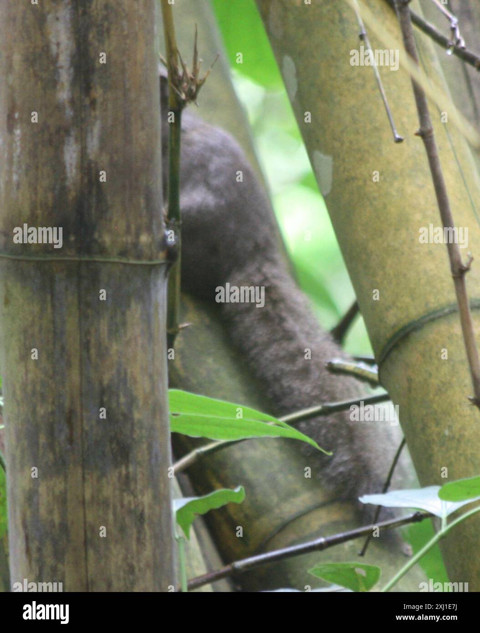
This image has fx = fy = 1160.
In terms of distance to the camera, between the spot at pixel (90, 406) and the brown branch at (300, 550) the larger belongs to the brown branch at (300, 550).
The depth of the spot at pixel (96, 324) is eight hundred thirty-nine millimetres.
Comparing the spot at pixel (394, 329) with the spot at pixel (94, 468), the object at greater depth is the spot at pixel (394, 329).
